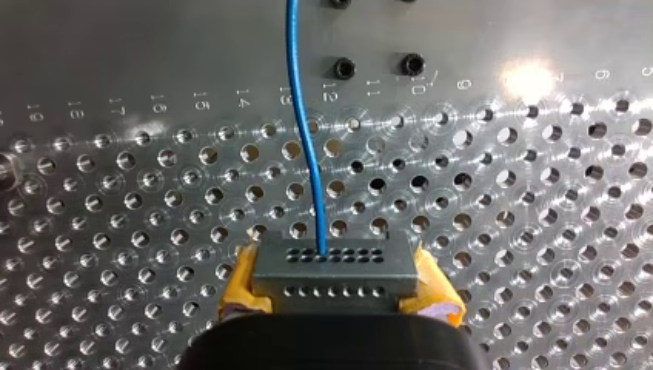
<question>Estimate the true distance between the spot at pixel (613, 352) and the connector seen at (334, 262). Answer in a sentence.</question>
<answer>distance from the spot at pixel (613, 352) to the connector seen at (334, 262) is roughly 7.6 inches</answer>
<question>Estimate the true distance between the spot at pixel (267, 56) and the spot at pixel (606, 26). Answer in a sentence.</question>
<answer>distance from the spot at pixel (267, 56) to the spot at pixel (606, 26) is roughly 5.8 inches</answer>
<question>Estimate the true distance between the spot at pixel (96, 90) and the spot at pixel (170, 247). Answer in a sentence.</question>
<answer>distance from the spot at pixel (96, 90) to the spot at pixel (170, 247) is roughly 3.2 inches</answer>
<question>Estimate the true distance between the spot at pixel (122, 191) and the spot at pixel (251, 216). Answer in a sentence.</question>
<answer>distance from the spot at pixel (122, 191) to the spot at pixel (251, 216) is roughly 2.5 inches</answer>
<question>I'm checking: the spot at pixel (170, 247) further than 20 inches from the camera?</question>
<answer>No</answer>
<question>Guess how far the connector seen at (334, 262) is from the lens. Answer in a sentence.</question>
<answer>From the lens, the connector seen at (334, 262) is about 5.0 inches away.</answer>
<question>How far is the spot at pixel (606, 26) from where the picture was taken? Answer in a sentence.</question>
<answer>From the viewpoint of this photo, the spot at pixel (606, 26) is 7.9 inches away.</answer>
